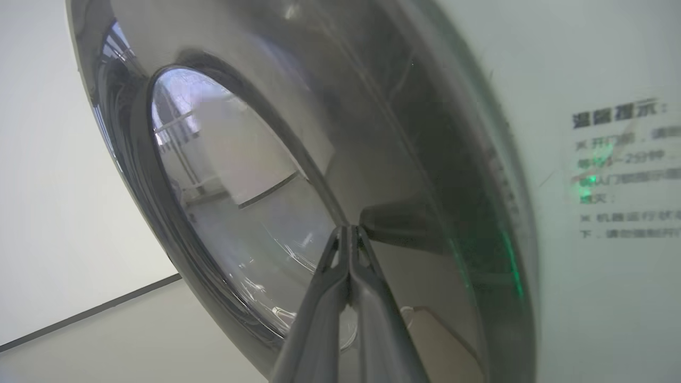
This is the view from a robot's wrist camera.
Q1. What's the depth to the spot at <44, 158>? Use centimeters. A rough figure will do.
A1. 92 centimeters from the camera.

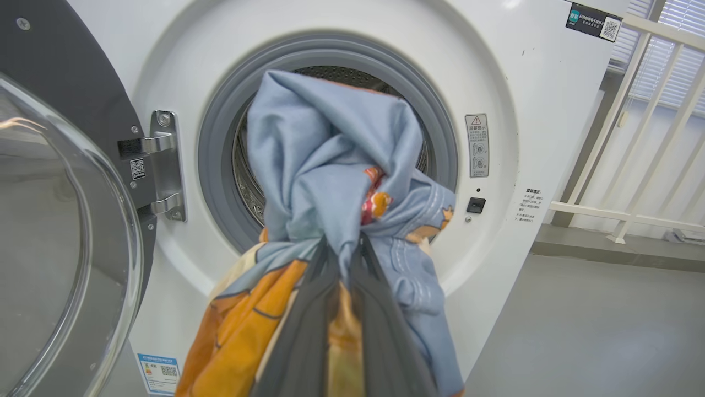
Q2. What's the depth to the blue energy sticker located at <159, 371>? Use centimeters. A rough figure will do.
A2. 44 centimeters from the camera.

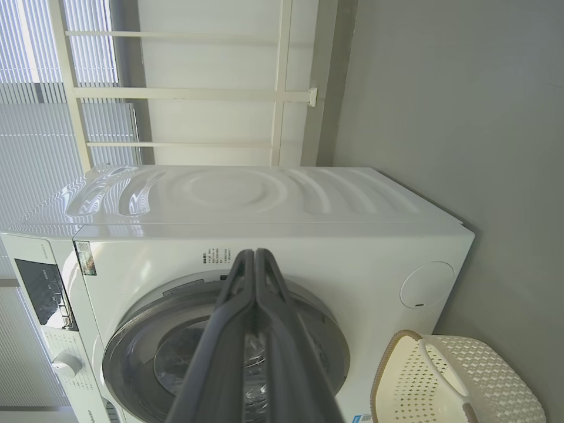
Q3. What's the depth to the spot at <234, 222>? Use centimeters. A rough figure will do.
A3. 46 centimeters from the camera.

